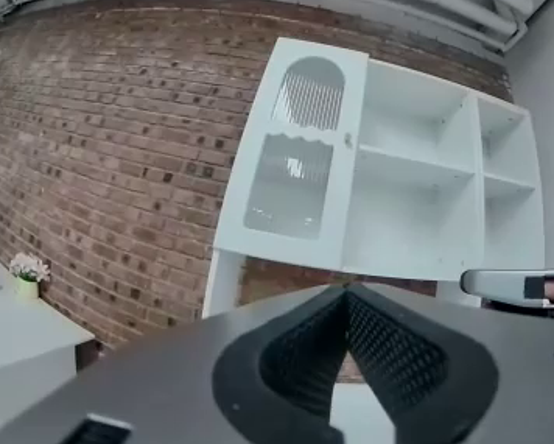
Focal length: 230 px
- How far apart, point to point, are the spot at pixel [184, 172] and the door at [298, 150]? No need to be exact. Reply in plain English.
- 53 cm
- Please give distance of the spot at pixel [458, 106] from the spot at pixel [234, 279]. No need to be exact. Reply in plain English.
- 96 cm or so.
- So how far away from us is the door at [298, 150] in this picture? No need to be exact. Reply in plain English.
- 57 cm from the camera.
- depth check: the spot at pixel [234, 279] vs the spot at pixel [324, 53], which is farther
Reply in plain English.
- The spot at pixel [234, 279] is farther.
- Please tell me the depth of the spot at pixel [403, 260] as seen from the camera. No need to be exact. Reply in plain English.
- Its depth is about 74 cm.
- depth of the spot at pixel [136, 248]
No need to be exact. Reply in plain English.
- 91 cm from the camera.
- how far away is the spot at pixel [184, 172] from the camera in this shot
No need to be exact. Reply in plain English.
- Around 90 cm.
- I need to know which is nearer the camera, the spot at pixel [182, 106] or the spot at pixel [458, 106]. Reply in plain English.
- The spot at pixel [458, 106] is closer.
